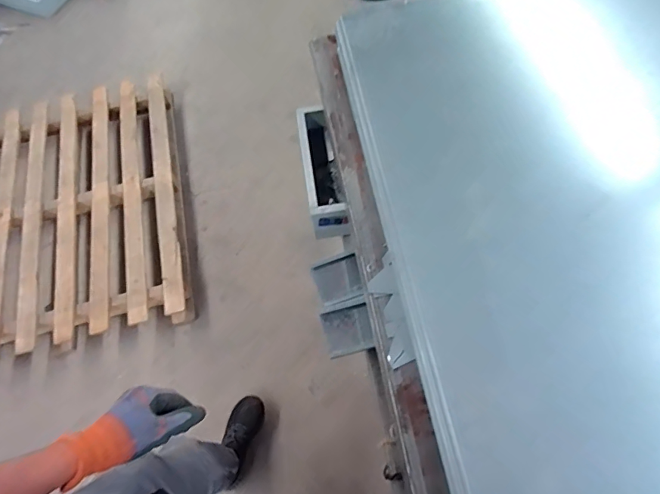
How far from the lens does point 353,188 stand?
871mm

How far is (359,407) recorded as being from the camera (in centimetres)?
153.6

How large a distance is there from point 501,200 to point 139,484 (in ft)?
2.361

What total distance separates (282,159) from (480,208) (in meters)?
1.490

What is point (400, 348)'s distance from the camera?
726 millimetres

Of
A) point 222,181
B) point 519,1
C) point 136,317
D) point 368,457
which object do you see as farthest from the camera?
point 222,181

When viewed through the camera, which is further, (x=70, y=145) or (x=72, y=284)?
(x=70, y=145)

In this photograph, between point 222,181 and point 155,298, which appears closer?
point 155,298

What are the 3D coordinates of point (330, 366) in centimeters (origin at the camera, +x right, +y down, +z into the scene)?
(-0.1, 42.4, 160.2)

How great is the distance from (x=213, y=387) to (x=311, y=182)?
3.219 ft

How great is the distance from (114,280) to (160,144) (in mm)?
695

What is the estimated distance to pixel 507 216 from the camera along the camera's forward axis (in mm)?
704

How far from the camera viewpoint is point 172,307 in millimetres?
1651

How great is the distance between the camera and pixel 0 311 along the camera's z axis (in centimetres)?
172.5

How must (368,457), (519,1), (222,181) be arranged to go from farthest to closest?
(222,181), (368,457), (519,1)

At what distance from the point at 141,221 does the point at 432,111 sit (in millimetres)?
1451

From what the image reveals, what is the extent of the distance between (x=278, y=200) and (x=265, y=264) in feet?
1.024

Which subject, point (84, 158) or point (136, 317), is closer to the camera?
point (136, 317)

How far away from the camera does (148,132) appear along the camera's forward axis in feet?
6.916

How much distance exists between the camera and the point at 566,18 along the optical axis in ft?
3.019

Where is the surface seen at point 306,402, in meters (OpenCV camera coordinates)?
(-0.084, 0.543, 1.571)

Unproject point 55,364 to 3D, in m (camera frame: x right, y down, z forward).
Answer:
(-1.028, 0.441, 1.661)

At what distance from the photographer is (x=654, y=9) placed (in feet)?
3.074
